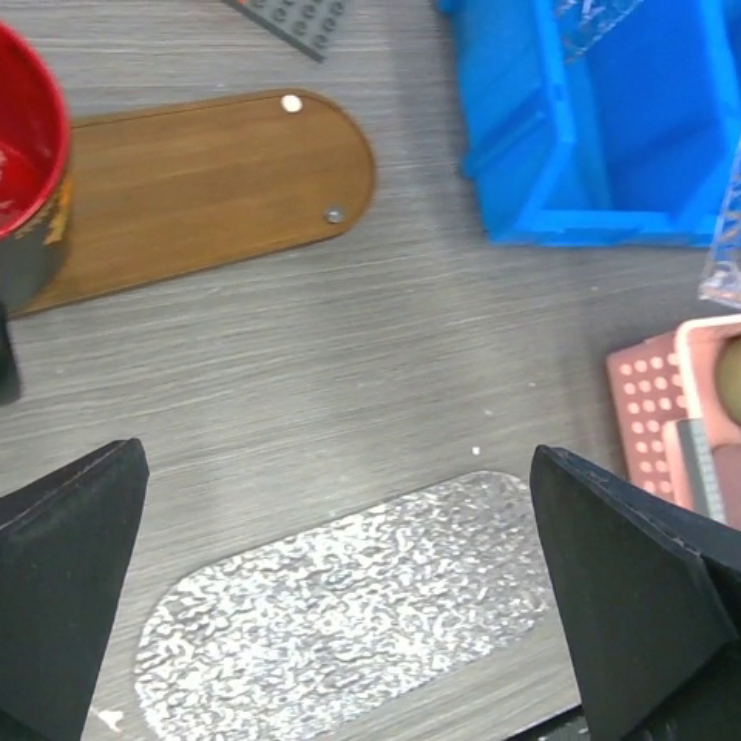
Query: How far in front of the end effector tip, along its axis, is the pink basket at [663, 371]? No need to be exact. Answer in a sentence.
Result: Counting only the direction the gripper points, the pink basket at [663, 371] is ahead of the jaw tips by 22 cm.
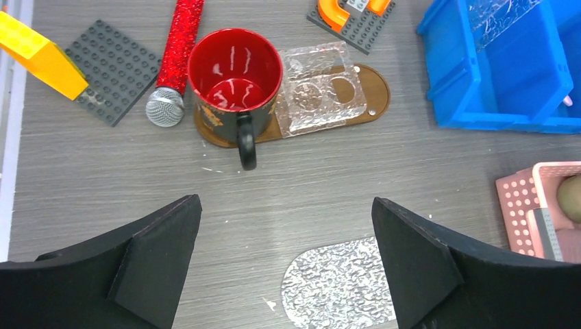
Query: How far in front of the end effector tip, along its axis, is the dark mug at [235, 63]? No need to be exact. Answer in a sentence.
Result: Counting only the direction the gripper points, the dark mug at [235, 63] is ahead of the jaw tips by 27 cm.
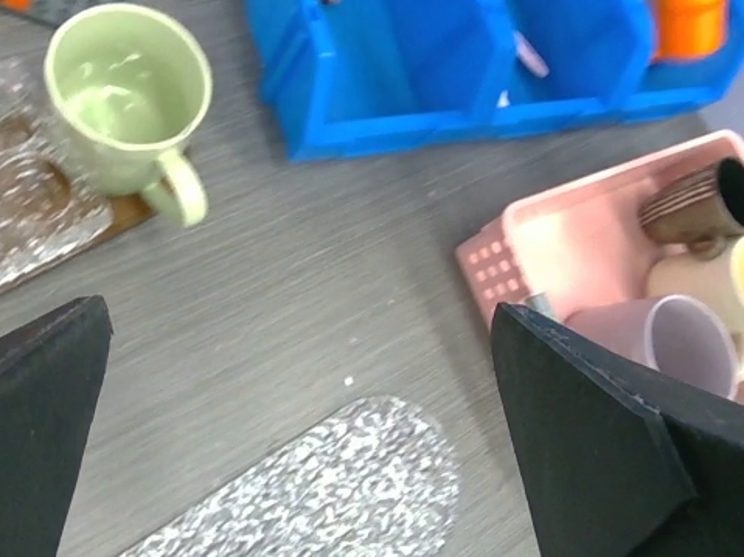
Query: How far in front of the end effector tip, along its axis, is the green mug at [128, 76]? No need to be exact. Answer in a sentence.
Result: Counting only the direction the gripper points, the green mug at [128, 76] is ahead of the jaw tips by 27 cm.
